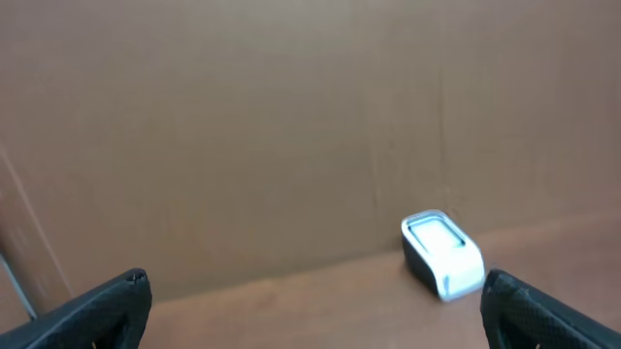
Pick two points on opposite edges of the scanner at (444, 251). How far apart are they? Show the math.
Actual size ~ 11.1 cm
Endpoints: (418, 279), (463, 232)
Apparent size = sqrt((463 - 418)**2 + (279 - 232)**2) = 65 px
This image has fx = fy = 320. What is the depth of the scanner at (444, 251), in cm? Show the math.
Distance = focal length * actual size / apparent size = 320 * 11.1 / 65 = 54.6 cm
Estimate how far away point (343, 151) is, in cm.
60.0
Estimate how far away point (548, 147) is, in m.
0.625
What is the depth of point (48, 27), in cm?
51.1
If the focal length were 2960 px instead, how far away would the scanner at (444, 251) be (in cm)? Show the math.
Distance = focal length * actual size / apparent size = 2960 * 11.1 / 65 = 505.5 cm
